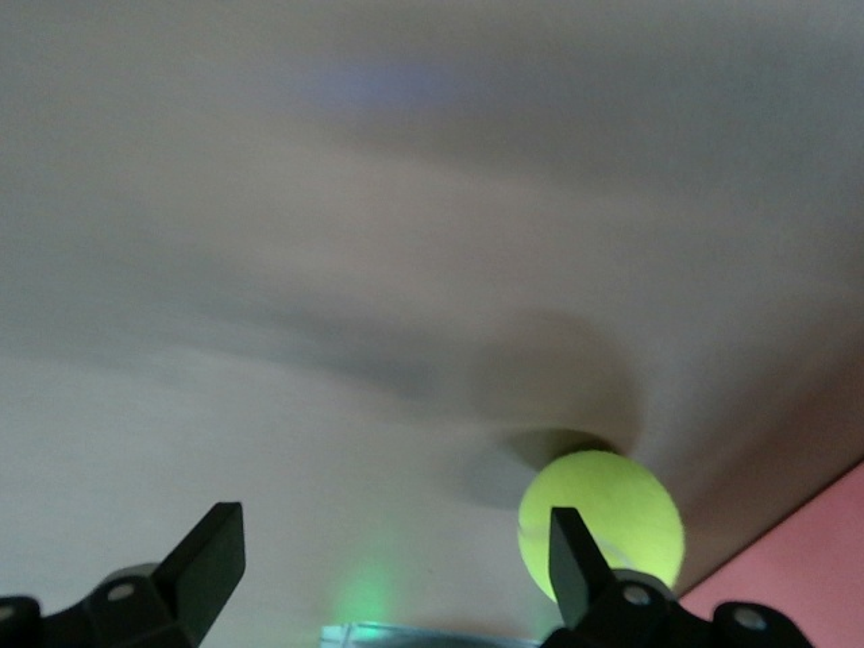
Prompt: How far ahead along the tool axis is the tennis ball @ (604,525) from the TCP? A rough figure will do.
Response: approximately 0.02 meters

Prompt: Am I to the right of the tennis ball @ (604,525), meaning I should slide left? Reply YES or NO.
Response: NO

